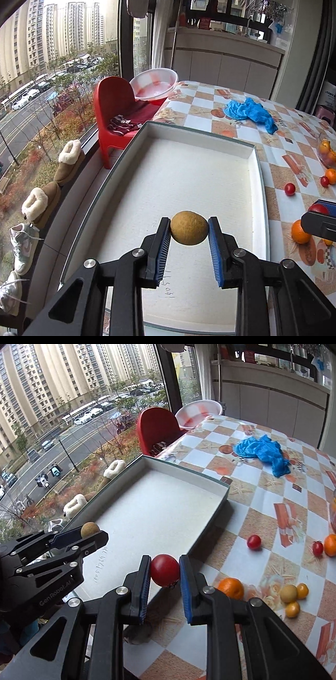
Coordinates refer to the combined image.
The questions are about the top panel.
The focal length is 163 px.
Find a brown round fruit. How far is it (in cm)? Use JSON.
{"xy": [189, 228], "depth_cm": 10.4}
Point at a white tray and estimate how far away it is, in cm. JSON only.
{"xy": [260, 190], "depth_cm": 22.0}
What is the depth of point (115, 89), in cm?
73.2
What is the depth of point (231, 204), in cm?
22.6
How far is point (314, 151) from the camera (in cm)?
36.9
